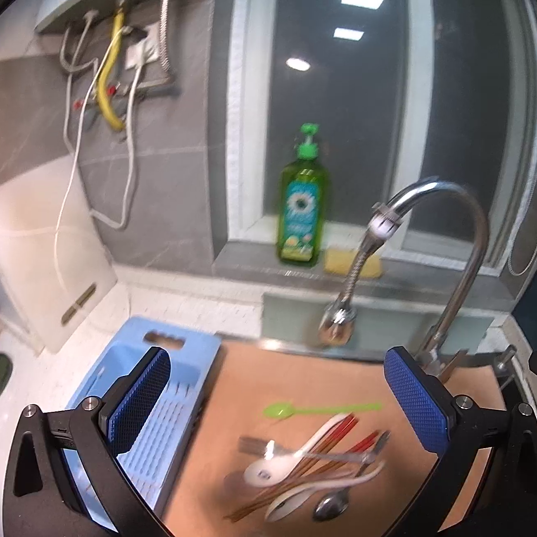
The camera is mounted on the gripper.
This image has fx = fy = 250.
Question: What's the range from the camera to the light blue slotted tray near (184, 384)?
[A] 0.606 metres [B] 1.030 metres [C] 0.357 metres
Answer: [C]

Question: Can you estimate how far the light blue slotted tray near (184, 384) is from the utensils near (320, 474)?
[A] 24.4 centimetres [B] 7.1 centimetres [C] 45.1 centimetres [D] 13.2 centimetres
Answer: [A]

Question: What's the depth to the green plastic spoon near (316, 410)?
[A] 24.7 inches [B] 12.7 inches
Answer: [B]

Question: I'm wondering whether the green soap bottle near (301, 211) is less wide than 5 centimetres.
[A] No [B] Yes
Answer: [A]

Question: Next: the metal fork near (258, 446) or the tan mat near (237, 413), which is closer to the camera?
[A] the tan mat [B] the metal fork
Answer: [B]

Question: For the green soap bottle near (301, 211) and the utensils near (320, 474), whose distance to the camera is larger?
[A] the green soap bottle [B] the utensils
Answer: [A]

